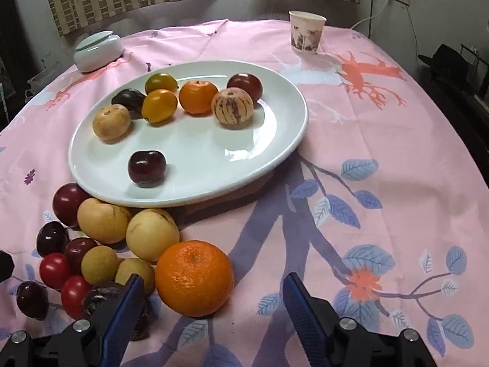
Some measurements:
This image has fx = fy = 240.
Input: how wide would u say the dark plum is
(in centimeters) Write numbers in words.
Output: three centimetres
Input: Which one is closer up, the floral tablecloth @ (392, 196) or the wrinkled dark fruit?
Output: the wrinkled dark fruit
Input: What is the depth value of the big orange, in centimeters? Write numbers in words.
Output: twelve centimetres
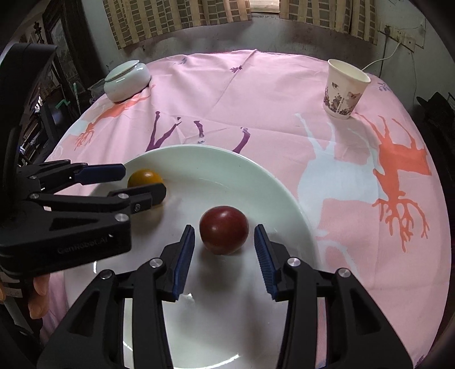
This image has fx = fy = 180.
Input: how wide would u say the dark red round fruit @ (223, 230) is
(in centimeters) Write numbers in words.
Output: four centimetres
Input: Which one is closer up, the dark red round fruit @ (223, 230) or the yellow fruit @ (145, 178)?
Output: the dark red round fruit
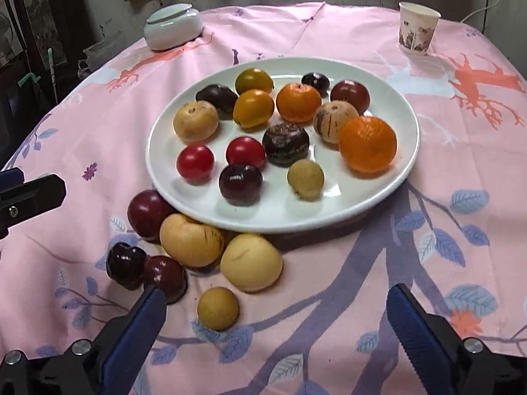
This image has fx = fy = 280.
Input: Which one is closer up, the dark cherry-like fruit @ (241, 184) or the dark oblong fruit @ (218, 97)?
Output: the dark cherry-like fruit
